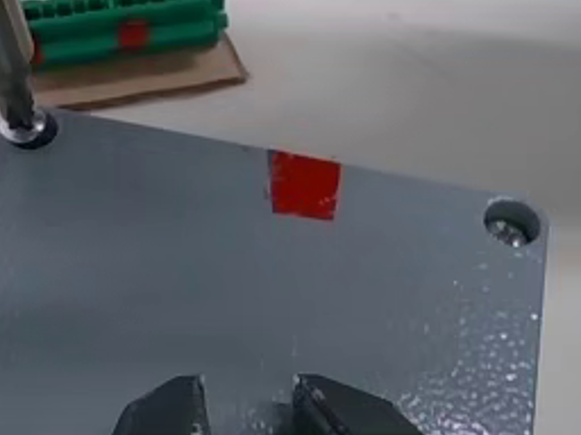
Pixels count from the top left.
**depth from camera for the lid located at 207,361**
Roughly 4.1 inches.

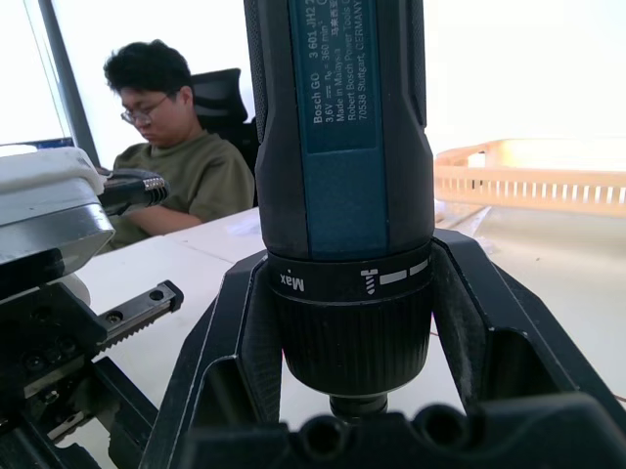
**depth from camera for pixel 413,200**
Roughly 2.8 inches.

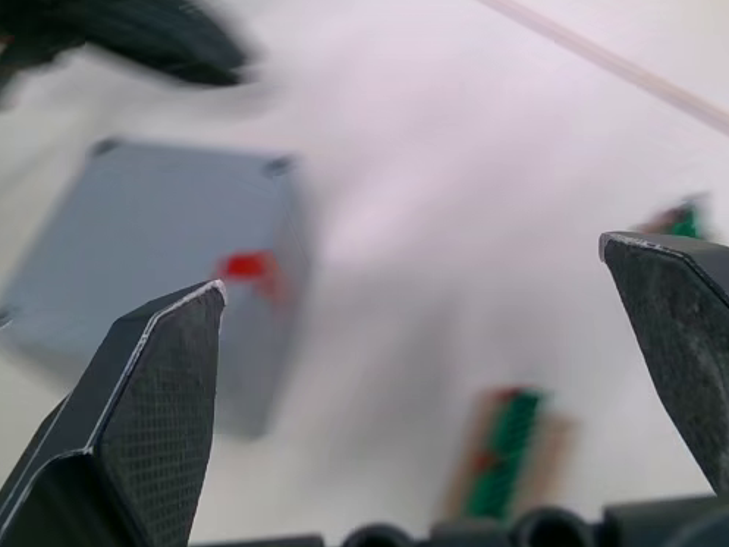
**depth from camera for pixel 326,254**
Roughly 8.9 inches.

